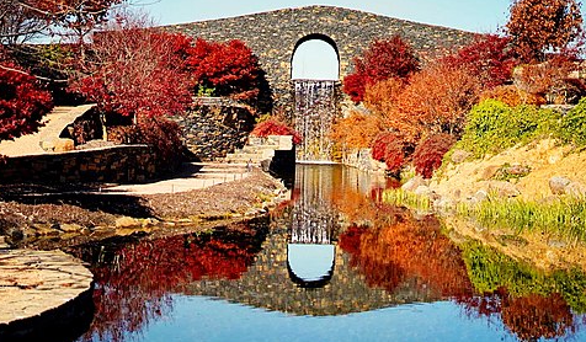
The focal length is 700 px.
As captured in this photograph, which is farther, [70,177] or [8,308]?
[70,177]

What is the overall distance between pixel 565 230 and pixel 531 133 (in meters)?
6.07

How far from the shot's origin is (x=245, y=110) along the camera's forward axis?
30.8 meters

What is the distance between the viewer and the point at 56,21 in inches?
229

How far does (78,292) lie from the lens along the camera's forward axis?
6.41 metres

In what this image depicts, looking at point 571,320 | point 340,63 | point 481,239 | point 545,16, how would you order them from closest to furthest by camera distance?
point 571,320, point 481,239, point 545,16, point 340,63

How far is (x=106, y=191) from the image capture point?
1415cm

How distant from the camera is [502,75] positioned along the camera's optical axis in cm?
2730

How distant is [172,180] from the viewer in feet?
61.4

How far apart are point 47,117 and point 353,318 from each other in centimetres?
1659

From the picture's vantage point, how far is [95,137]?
67.2 ft

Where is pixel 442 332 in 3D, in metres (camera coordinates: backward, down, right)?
(-6.72, 1.55, 1.44)

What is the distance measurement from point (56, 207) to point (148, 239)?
1649 mm

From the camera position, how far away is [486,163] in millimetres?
17411

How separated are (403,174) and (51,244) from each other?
16277mm

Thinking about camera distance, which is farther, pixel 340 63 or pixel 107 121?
pixel 340 63

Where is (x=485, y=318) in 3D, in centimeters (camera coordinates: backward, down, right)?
(-715, 150, 197)

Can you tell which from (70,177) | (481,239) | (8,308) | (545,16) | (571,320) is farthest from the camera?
(545,16)

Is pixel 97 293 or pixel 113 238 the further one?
pixel 113 238

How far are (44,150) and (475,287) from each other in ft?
40.7

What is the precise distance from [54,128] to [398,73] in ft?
69.9

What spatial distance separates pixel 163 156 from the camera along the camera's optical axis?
21.0m

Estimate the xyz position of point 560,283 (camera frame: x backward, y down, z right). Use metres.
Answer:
(-8.41, 1.36, 3.23)
